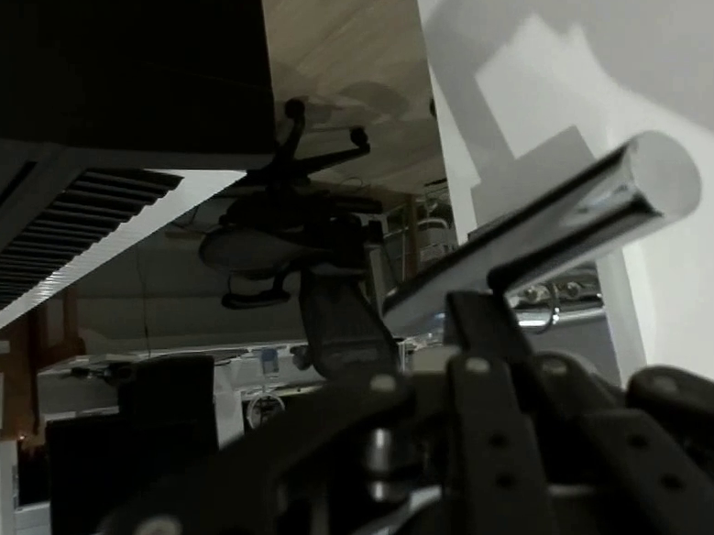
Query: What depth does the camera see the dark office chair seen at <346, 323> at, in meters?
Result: 3.344 meters
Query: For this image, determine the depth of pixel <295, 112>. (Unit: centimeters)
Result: 293.3 centimeters
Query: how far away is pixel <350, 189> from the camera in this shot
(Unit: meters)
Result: 4.403 meters
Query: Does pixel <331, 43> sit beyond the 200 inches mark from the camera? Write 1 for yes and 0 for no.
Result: 0
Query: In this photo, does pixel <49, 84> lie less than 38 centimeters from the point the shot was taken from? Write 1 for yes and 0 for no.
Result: 0
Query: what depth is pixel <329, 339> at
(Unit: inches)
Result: 131.8 inches
